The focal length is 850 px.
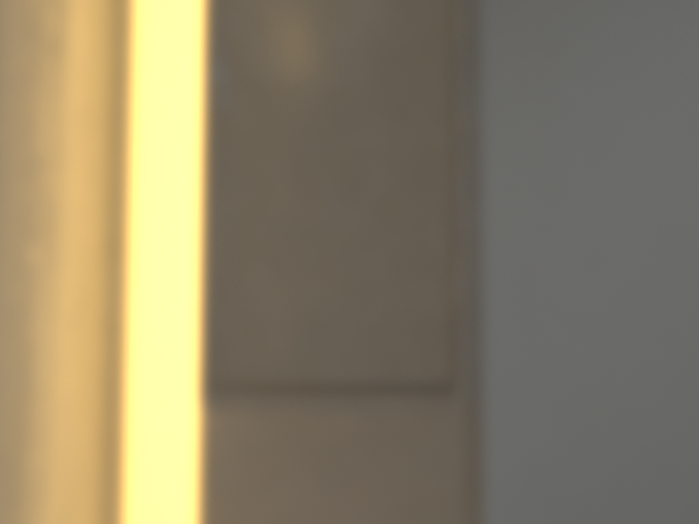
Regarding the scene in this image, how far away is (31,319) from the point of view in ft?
0.82

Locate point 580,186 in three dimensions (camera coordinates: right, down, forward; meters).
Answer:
(0.07, -0.02, 0.24)

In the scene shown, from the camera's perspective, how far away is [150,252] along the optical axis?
25cm

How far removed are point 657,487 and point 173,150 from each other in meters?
0.17

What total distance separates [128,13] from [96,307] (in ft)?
0.28

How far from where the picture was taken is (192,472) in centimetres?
25

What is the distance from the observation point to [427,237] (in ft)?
0.80

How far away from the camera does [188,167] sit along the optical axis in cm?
25

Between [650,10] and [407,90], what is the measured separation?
0.08 meters

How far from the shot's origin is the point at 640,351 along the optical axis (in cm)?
24

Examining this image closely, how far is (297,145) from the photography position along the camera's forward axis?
0.25 metres

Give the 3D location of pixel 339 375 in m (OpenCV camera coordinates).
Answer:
(0.00, 0.03, 0.25)

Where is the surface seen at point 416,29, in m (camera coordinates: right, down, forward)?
(0.02, -0.07, 0.24)

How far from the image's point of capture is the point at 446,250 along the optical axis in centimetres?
24

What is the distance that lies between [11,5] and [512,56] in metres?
0.15

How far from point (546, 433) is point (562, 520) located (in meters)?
0.02

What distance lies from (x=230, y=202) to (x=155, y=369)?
52 millimetres

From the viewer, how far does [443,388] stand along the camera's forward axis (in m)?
0.25
